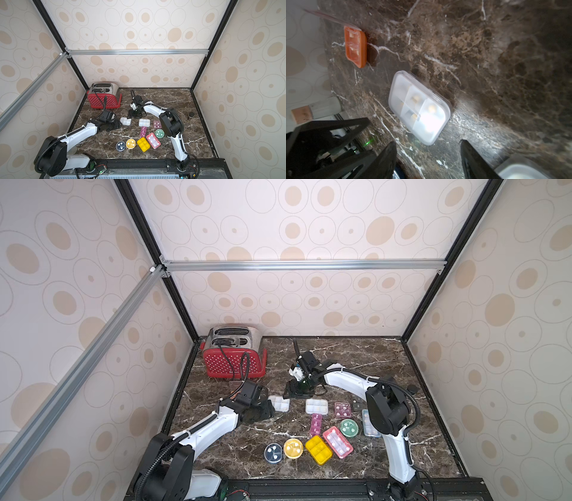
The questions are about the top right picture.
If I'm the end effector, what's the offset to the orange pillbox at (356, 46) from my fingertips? Left 14.9 cm, up 6.9 cm, forward 15.3 cm.
